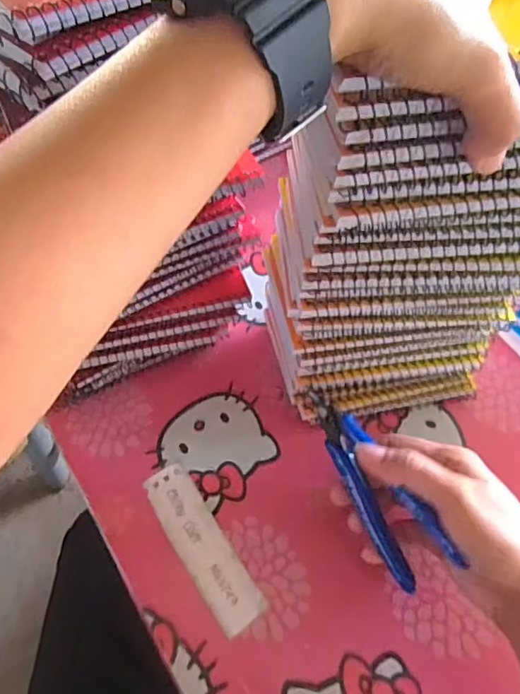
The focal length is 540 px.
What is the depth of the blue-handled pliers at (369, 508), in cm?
32.8
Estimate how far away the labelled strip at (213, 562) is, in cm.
35.5
